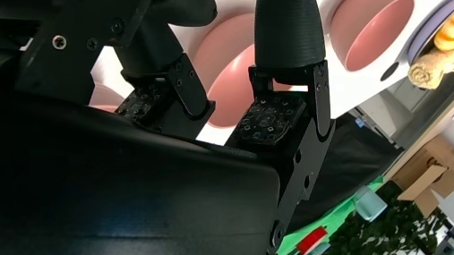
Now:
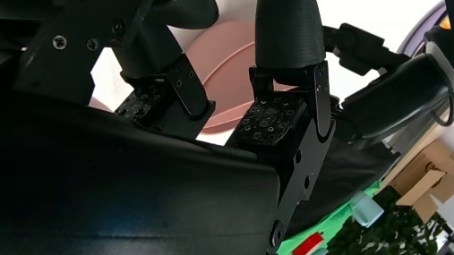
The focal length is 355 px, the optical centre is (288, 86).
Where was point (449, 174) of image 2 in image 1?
[450, 170]
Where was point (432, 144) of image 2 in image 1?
[434, 139]
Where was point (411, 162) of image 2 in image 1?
[413, 157]
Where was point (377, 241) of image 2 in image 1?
[377, 235]
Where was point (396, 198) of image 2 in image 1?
[397, 193]
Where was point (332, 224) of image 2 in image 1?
[335, 218]
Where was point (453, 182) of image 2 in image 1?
out of view
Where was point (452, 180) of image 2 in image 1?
out of view
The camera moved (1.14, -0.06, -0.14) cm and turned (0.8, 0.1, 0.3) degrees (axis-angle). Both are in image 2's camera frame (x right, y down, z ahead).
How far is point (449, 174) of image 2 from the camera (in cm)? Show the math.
Same point in image 1: (450, 170)
Lens distortion: small
Without the rotation = (450, 170) rotated by (-0.8, -0.1, -0.3) degrees = (450, 174)
Disparity in x = 450 − 449 = 1 px, too small to triangulate
Estimated depth ≈ 227.8 cm
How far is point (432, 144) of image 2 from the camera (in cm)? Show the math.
Same point in image 1: (434, 139)
Lens distortion: small
Without the rotation = (434, 139) rotated by (-0.8, -0.1, -0.3) degrees = (434, 143)
Disparity in x = 434 − 432 = 2 px, too small to triangulate
Estimated depth ≈ 233.8 cm
